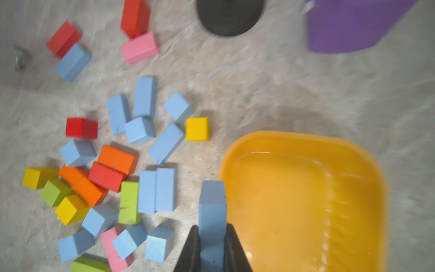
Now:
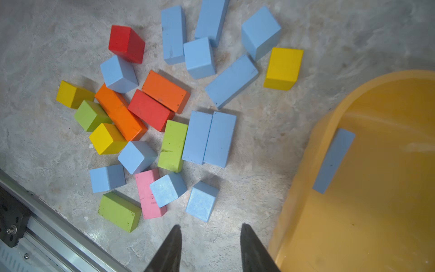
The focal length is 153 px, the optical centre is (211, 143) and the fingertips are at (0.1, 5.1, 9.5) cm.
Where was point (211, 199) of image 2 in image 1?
[163, 241]
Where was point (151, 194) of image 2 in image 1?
[114, 250]
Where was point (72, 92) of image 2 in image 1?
[37, 175]
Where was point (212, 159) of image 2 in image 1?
[161, 207]
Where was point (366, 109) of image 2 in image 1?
[255, 148]
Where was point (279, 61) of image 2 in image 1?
[192, 127]
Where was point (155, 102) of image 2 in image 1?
[110, 170]
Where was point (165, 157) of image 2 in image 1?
[123, 213]
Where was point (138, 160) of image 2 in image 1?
[99, 222]
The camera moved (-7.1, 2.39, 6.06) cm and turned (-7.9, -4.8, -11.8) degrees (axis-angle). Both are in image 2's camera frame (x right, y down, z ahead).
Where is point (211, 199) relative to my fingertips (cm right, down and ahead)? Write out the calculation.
Same point in image 1: (163, 241)
Lens distortion: small
With the camera's turn undone = (163, 241) rotated by (7.9, 4.8, 11.8) degrees = (164, 202)
Shift in x = 164 - 211 = -47 px
Pixels from centre = 164 - 211 = -47 px
Depth = (focal length · move right - pixels from centre · move ahead) / shift = (153 · (-7.1) - (-47) · 6.06) / (-47) = (-1086.3 - (-284.82)) / (-47) = -801.48 / (-47) = 17.1 cm
Right of the camera ≈ 0.0 cm
Down from the camera ≈ 5.8 cm
From the fingertips = (right, down, depth) - fingertips = (0.0, 5.8, 17.1) - (0.1, 5.1, 9.5) = (-0.1, 0.7, 7.6) cm
Between the fingers? no
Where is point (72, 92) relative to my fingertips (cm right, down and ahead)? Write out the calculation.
Same point in image 1: (37, 175)
Lens distortion: small, but non-square pixels can throw off triangulation
Estimated depth ≈ 22.1 cm
Right of the camera ≈ -20.1 cm
Down from the camera ≈ -7.0 cm
From the fingertips = (right, down, depth) - fingertips = (-20.1, -7.0, 22.1) - (0.1, 5.1, 9.5) = (-20.2, -12.1, 12.6) cm
Between the fingers? no
